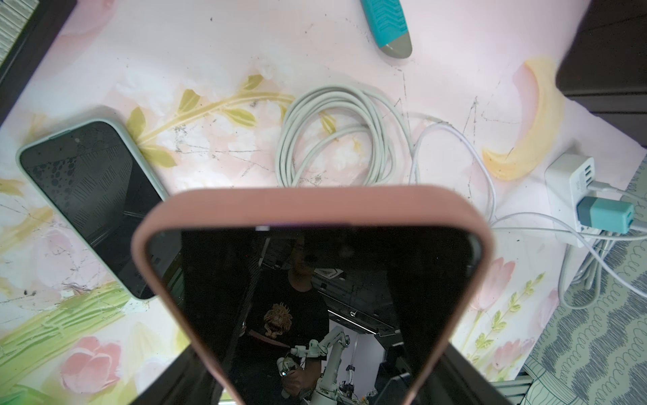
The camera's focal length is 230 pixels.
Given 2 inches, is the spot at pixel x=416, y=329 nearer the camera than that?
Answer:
Nope
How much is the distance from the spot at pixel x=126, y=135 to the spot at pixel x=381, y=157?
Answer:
That's roughly 9.2 inches.
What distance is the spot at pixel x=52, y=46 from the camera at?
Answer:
It's roughly 6.4 inches from the lens.
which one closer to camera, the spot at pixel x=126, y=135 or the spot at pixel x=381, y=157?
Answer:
The spot at pixel x=126, y=135, it seems.
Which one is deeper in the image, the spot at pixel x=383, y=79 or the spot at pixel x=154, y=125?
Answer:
The spot at pixel x=383, y=79, I'd say.
